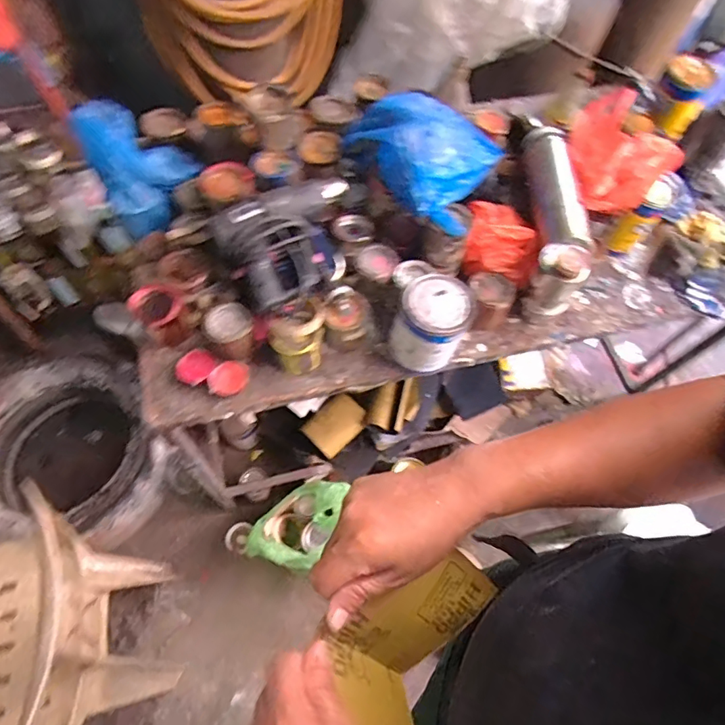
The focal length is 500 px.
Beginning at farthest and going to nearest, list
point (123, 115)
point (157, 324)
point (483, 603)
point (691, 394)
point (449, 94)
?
point (449, 94)
point (123, 115)
point (157, 324)
point (483, 603)
point (691, 394)

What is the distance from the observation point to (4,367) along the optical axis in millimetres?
1598

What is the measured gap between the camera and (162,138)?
3.085 ft

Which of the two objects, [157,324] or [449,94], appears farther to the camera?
[449,94]

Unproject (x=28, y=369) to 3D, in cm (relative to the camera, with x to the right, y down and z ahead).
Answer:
(-91.5, 2.0, 137.4)

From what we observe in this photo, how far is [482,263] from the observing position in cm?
83.9

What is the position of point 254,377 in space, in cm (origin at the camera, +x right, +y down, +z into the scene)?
(-16.9, 2.4, 78.2)

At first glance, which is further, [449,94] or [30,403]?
[30,403]

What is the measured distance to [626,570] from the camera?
0.325 metres

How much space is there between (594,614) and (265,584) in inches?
50.29

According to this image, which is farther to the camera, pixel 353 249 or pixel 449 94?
pixel 449 94

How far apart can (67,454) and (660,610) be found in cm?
155.9

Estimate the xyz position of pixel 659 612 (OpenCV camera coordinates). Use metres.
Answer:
(0.162, 0.136, 0.274)

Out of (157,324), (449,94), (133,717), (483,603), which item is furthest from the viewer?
(133,717)

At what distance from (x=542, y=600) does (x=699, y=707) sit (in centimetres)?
14.3

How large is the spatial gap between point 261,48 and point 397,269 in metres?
0.635

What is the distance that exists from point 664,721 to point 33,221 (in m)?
1.479

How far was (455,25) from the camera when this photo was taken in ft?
3.408

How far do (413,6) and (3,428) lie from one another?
1.428 m

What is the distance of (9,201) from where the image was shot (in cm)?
120.4

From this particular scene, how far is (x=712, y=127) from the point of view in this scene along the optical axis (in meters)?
0.976

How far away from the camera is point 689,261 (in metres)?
0.908

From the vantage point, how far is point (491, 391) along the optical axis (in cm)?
143.8
